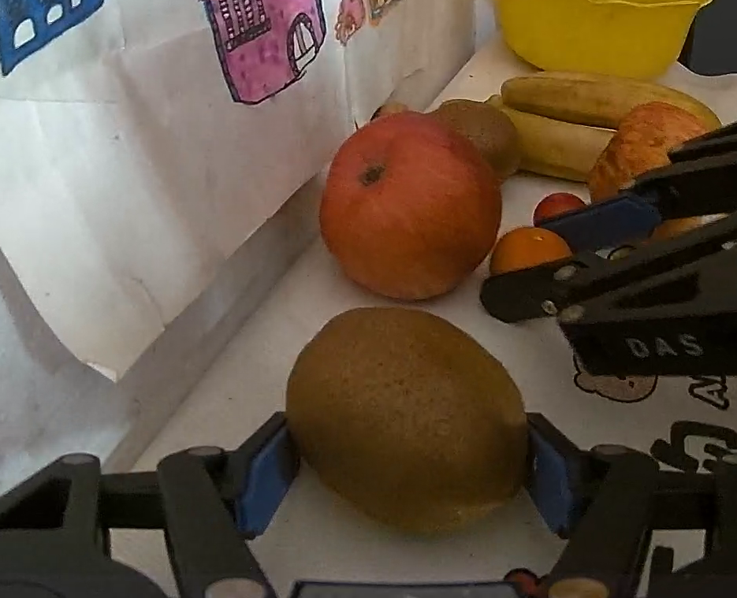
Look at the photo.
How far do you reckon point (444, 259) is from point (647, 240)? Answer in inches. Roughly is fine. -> roughly 3 in
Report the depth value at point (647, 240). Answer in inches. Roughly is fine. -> roughly 8 in
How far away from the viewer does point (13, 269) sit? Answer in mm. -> roughly 111 mm
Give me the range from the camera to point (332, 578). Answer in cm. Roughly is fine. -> roughly 14 cm
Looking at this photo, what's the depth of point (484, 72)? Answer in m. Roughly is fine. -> roughly 0.47 m
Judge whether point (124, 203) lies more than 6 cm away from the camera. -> yes
